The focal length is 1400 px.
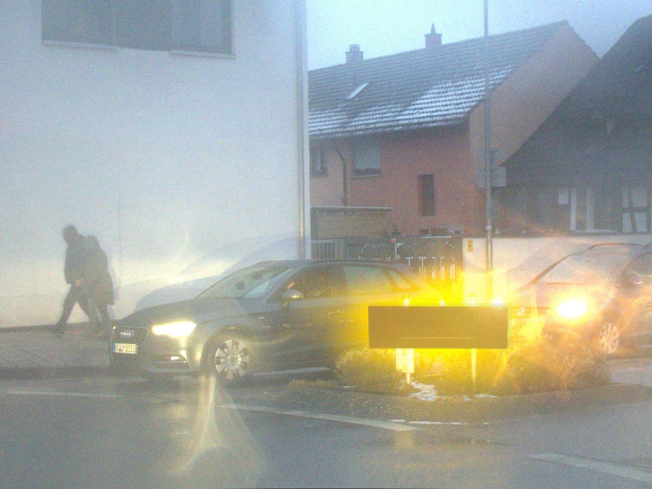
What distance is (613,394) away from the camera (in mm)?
13166

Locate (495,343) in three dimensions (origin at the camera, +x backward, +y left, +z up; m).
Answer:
(-13.20, -1.61, -0.93)

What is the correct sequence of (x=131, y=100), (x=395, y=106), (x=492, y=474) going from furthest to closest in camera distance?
1. (x=395, y=106)
2. (x=131, y=100)
3. (x=492, y=474)

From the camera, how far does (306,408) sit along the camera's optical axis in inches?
505

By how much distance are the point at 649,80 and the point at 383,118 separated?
40.8ft

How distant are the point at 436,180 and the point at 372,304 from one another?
122ft

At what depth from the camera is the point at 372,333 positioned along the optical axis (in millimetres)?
13039

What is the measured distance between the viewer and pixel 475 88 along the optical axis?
165ft

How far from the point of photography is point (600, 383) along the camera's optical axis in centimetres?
1324

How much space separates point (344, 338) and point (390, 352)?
18.0 inches

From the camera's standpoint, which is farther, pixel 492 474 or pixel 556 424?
pixel 556 424

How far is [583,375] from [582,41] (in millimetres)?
38498

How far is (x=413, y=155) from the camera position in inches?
2014

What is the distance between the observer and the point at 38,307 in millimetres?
22332

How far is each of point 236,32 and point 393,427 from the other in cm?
1405

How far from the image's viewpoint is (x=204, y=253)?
24339 millimetres

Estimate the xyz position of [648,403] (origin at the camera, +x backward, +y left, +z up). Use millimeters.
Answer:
(-13387, -3085, -1510)

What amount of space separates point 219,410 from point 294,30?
14107mm

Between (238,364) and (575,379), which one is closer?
(575,379)

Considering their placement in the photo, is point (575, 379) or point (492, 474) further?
point (575, 379)

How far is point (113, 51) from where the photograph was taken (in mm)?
23162

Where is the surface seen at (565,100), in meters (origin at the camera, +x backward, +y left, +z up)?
(-49.63, -8.51, 5.08)

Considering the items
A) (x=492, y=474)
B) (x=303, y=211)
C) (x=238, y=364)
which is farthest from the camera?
(x=303, y=211)
